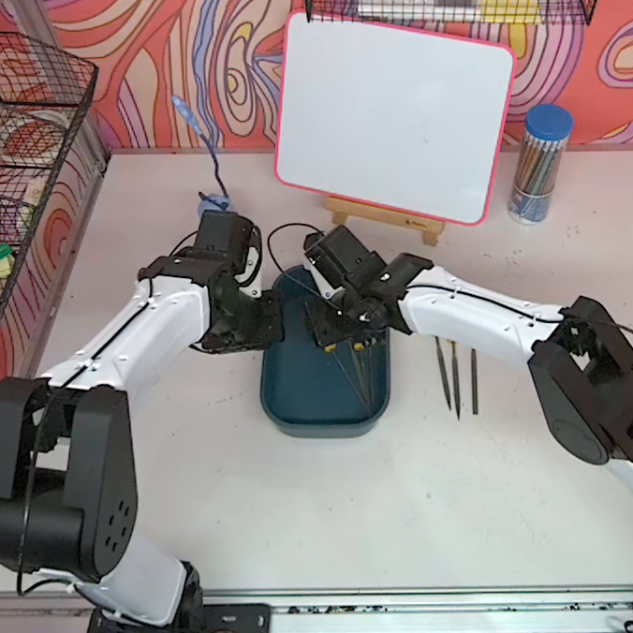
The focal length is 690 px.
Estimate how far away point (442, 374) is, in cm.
95.3
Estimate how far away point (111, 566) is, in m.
0.47
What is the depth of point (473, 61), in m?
0.96
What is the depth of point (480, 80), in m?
0.98
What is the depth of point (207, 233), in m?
0.74
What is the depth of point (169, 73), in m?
1.14
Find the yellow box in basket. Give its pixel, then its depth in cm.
(496, 9), 84.4 cm
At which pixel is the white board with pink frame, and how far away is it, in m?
(423, 133), 1.020 m
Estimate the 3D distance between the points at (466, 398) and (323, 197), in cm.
39.1
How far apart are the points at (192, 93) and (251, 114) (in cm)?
10.5
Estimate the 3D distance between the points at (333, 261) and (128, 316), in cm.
27.2
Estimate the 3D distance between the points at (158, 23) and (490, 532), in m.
0.87
